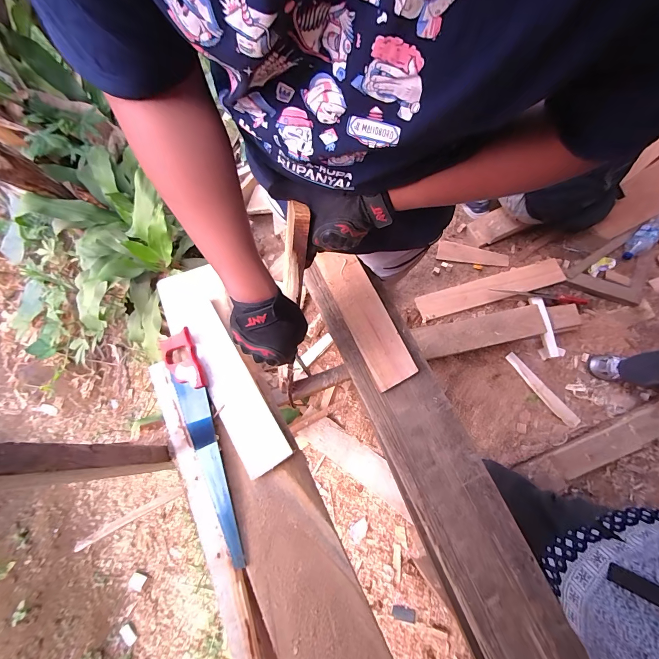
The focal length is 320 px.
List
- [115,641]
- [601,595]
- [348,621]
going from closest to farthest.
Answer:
[601,595]
[348,621]
[115,641]

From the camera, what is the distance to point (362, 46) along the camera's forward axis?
0.210 m

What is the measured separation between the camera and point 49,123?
1096 millimetres

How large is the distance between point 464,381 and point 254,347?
107.9cm

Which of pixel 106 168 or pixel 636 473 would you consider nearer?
pixel 106 168

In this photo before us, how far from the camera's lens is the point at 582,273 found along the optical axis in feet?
4.506

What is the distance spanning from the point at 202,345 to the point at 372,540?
3.412 ft

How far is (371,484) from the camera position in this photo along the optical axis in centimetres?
120.2

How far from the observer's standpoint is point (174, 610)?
1655 millimetres

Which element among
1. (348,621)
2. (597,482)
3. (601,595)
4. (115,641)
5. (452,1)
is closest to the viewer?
(452,1)

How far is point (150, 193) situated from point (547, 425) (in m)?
1.595

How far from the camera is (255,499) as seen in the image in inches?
23.75

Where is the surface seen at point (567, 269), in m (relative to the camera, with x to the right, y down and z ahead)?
(1.027, -0.257, 1.374)

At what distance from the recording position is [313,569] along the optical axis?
1.859ft

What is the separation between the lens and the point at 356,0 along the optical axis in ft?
0.628

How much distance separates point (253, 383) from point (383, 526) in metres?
0.914

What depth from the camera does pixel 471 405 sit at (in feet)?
4.088

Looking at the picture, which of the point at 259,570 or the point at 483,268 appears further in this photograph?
the point at 483,268

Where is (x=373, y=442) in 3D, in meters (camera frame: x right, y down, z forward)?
(0.173, 0.442, 1.245)

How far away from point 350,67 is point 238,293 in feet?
0.811

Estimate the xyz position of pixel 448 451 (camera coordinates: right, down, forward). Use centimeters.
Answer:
(22.9, 23.4, 61.2)

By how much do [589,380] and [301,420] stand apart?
1142 mm
